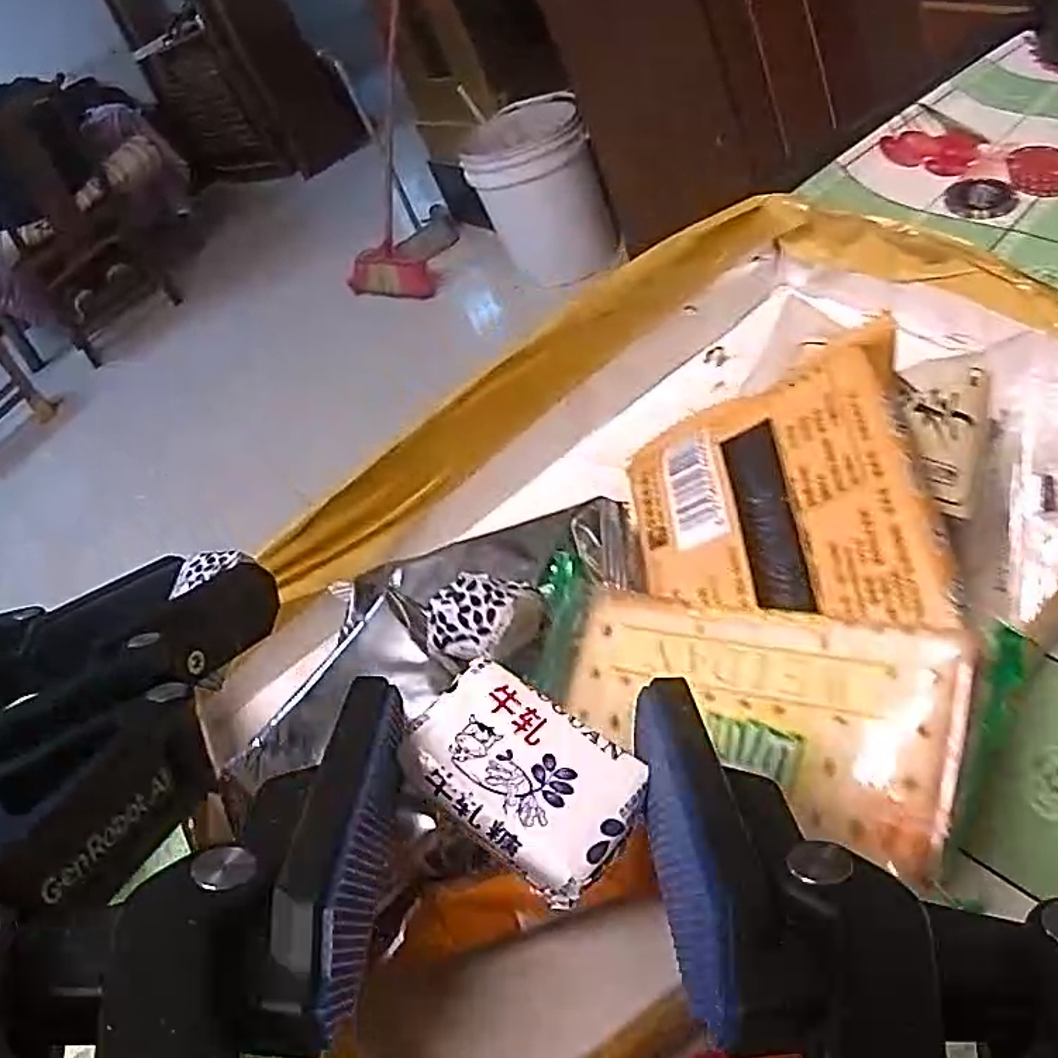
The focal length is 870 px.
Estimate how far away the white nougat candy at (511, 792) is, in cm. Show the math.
Real span ≈ 2.2 cm
Edge pixels: (471, 839), (576, 719)
Apparent span = √((576 − 471)² + (839 − 719)²) = 159 px
Depth = focal length × real span ÷ apparent span = 870 × 2.2 ÷ 159 = 12.0 cm
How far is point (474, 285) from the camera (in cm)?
222.2
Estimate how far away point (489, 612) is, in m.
0.207
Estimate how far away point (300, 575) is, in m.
0.280
